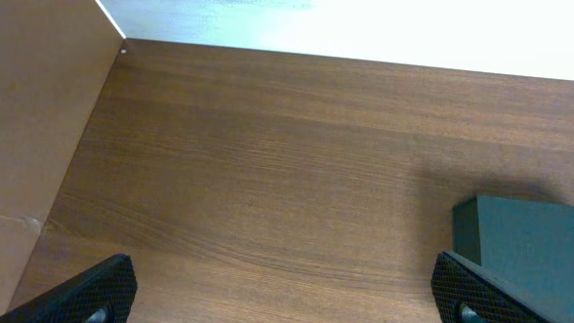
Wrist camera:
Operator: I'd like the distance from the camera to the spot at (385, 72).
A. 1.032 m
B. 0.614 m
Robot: B
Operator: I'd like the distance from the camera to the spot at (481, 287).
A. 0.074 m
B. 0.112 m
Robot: A
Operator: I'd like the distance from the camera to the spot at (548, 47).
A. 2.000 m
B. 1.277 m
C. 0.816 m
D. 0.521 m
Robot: D
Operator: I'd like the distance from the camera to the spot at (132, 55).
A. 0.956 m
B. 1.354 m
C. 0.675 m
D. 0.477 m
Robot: C
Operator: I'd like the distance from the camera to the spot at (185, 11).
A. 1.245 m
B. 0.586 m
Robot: B
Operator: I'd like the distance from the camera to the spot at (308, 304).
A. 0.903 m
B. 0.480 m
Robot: B
